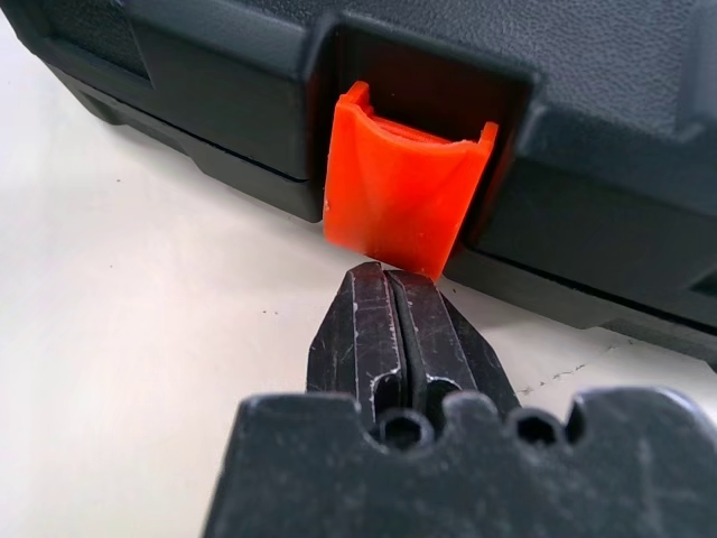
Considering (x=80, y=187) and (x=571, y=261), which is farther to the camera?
(x=80, y=187)

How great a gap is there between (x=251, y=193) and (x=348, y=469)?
0.302 feet

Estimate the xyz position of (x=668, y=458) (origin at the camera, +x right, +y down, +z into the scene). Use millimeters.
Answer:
(30, 19, 43)

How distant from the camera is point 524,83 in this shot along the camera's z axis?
0.064m

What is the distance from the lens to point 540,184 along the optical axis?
68 millimetres

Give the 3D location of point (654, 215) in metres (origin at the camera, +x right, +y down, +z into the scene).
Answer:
(0.043, -0.007, 0.064)

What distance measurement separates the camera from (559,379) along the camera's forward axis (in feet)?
0.350

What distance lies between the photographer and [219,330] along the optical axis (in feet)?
0.368

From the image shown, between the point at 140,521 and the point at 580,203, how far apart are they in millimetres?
109

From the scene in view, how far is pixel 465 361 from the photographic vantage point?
64 mm

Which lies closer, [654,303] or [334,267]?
[654,303]

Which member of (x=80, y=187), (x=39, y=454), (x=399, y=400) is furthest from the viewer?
(x=80, y=187)

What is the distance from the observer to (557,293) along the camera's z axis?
9.1 cm

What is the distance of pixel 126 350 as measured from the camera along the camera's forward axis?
0.110m

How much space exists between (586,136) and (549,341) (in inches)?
2.48

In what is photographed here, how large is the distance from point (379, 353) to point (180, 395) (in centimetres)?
6.5

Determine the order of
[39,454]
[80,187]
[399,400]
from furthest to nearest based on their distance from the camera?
[80,187] → [39,454] → [399,400]

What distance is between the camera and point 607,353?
11.0 cm

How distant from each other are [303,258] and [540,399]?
0.069 m

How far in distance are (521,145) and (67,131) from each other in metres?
0.142

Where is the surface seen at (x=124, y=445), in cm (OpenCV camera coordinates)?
(-5.4, 4.3, 10.1)

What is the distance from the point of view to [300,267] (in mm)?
119
